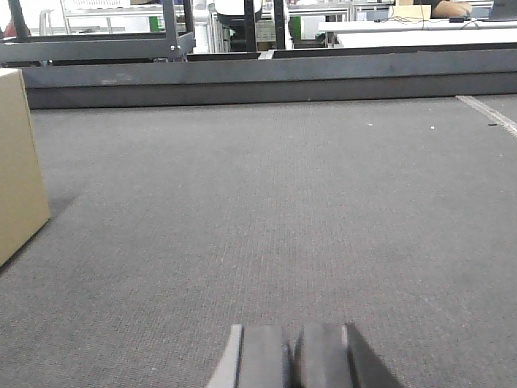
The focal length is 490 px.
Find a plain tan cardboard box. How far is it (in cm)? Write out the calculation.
Location: (9, 210)
Endpoints: (8, 258), (9, 69)
Size in pixels = √((9 - 8)² + (258 - 69)²) = 189 px
Actual size ≈ 16.8 cm
Depth = focal length · actual size / size in pixels = 490 · 16.8 / 189 = 43.6 cm
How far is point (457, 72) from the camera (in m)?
0.917
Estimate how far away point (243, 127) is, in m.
0.814
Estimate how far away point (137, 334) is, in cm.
34.5
